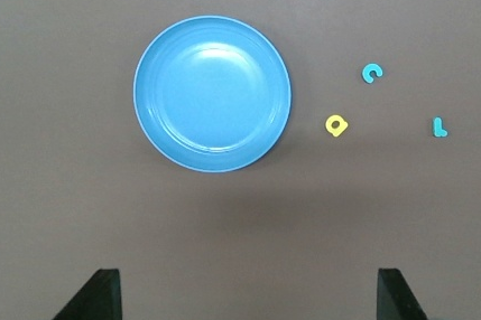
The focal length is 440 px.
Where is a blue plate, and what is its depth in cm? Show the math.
Pixel: (211, 88)
Edges: (133, 93), (290, 93)
Size in the image = 290 − 133 = 157 px
Actual size ≈ 19.9 cm
Depth = focal length × actual size / size in the image = 440 × 19.9 / 157 = 55.8 cm
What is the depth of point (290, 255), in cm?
59.6
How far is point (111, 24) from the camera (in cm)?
55.7
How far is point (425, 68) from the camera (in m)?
0.553
